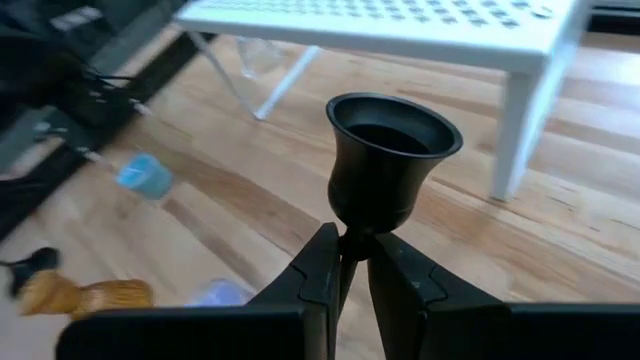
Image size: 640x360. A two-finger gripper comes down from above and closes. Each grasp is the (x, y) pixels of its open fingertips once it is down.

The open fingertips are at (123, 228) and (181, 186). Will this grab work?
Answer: No

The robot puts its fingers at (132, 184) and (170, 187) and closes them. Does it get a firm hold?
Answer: Yes

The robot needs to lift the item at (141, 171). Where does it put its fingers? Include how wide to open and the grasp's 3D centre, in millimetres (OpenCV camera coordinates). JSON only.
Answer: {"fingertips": [[135, 202], [171, 161]], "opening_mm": 69, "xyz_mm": [-230, 1, 427]}

